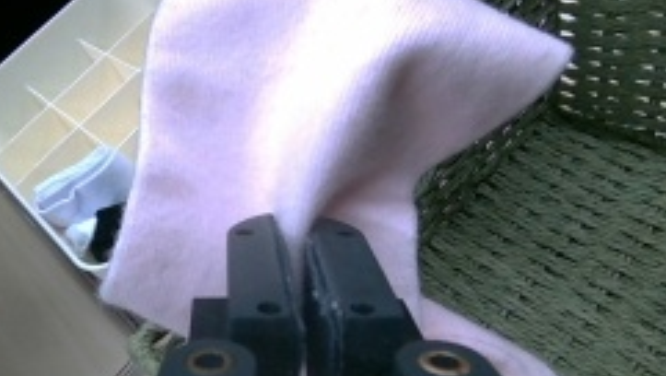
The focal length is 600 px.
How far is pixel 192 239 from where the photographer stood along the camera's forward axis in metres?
0.134

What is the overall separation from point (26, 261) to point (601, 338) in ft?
1.260

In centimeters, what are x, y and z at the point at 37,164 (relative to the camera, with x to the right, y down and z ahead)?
(-22.1, -1.9, 42.3)

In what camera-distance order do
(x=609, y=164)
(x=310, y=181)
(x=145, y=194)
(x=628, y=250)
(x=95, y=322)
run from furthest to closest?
(x=95, y=322) → (x=609, y=164) → (x=628, y=250) → (x=145, y=194) → (x=310, y=181)

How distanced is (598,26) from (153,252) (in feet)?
0.845

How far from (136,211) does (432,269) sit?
0.704 feet

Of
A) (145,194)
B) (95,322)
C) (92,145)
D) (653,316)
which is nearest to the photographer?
(145,194)

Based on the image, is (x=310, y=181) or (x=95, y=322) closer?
(x=310, y=181)

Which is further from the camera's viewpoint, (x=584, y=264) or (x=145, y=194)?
(x=584, y=264)

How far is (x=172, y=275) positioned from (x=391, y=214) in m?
0.052

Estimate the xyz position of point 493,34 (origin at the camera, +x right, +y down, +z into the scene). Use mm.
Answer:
(27, -27, 113)

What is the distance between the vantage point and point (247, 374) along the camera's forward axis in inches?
2.58

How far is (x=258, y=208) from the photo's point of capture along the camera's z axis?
12.4cm

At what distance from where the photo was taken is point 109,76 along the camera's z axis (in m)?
0.489

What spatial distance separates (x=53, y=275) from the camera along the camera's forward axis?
1.354 feet

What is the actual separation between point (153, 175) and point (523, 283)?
223mm

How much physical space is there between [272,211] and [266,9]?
1.61 inches

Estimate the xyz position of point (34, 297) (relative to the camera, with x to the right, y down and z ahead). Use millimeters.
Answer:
(-217, 79, 405)

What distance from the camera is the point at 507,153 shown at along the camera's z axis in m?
0.351

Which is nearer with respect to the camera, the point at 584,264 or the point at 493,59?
the point at 493,59

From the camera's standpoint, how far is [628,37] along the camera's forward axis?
30.4 centimetres

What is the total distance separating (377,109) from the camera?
0.112 meters

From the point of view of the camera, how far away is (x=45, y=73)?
0.507 metres
